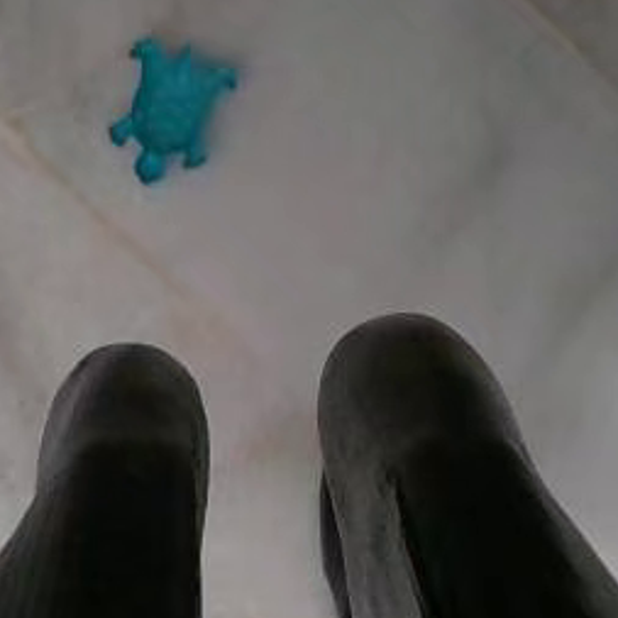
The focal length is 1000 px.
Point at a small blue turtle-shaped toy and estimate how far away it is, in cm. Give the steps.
Location: (169, 103)
Edges: (139, 179), (191, 47)
Apparent size = √((191 − 139)² + (179 − 47)²) = 142 px
Real size ≈ 9.3 cm
Distance from the camera = focal length × real size ÷ apparent size = 1000 × 9.3 ÷ 142 = 65.5 cm
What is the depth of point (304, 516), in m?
0.66
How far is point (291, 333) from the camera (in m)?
0.66
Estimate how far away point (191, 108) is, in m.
0.65
